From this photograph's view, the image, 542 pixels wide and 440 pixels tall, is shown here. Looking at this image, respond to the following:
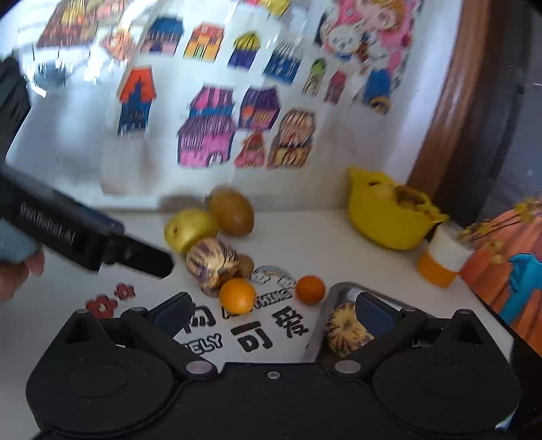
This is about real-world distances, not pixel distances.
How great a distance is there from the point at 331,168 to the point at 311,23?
0.836ft

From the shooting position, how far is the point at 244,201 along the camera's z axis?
0.315 metres

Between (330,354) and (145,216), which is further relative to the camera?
(145,216)

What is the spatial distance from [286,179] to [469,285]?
0.622 meters

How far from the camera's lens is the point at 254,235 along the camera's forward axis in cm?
34.4

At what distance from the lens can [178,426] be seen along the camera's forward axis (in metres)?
0.036

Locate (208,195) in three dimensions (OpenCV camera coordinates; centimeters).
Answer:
(-8.8, -5.2, 32.9)

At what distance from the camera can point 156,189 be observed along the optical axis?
0.280 metres

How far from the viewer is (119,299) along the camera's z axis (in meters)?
0.190

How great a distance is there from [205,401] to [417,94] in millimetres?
630

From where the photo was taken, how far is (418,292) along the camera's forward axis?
335 millimetres

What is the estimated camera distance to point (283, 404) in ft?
0.146

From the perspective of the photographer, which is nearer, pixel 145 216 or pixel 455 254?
pixel 145 216

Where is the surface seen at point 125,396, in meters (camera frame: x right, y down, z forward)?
(-0.032, 0.036, 0.040)

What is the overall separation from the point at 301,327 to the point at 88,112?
1.027 feet

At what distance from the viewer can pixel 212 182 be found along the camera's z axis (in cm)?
32.2

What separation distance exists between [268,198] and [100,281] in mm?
272

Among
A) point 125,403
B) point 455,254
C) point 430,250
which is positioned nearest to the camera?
point 125,403

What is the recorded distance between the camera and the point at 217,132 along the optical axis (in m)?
0.287

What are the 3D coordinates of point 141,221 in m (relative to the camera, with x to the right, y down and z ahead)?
(-0.161, -0.014, 0.278)

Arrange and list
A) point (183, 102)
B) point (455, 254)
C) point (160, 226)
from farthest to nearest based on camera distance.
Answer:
point (455, 254), point (160, 226), point (183, 102)

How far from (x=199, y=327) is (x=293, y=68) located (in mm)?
322
